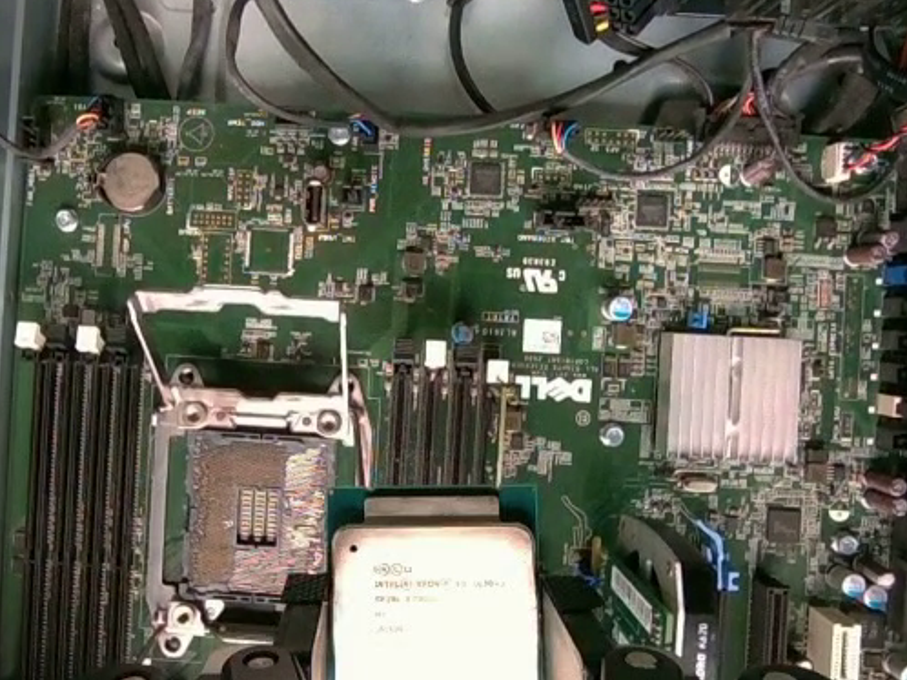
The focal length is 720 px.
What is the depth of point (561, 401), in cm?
25.0
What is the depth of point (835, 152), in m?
0.243
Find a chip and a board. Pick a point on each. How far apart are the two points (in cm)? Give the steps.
Chip: pixel (651, 214), depth ≈ 24.8 cm
Board: pixel (428, 239), depth ≈ 25.0 cm
Difference in the image plane ≈ 7.7 cm
Depth difference = 25.0 − 24.8 = 0.2 cm
Distance = √(difference in the image plane² + depth difference²) = √(7.7² + 0.2²) = 7.7 cm
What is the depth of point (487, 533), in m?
0.146
